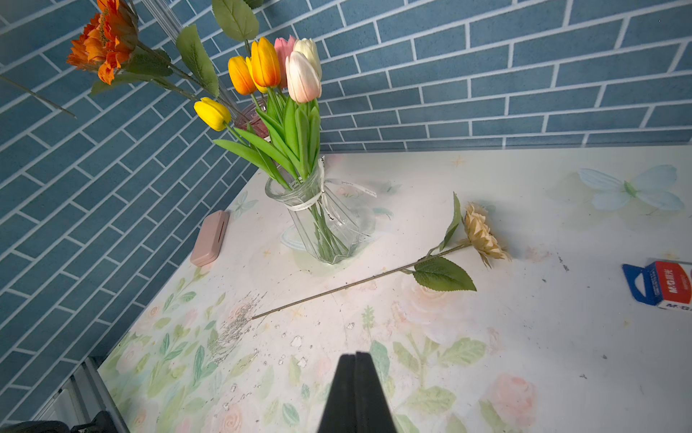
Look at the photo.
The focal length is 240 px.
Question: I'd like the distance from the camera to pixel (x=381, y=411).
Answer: Approximately 6.8 centimetres.

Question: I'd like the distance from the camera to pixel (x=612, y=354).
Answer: Approximately 26.5 centimetres.

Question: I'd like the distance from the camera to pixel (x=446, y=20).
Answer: Approximately 39.5 centimetres.

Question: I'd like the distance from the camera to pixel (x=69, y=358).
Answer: Approximately 57.9 centimetres.

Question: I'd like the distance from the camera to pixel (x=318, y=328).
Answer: Approximately 41.7 centimetres.

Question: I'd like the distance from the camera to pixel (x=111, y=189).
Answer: Approximately 59.3 centimetres.

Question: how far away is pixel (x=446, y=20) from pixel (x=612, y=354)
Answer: Approximately 48.0 centimetres.

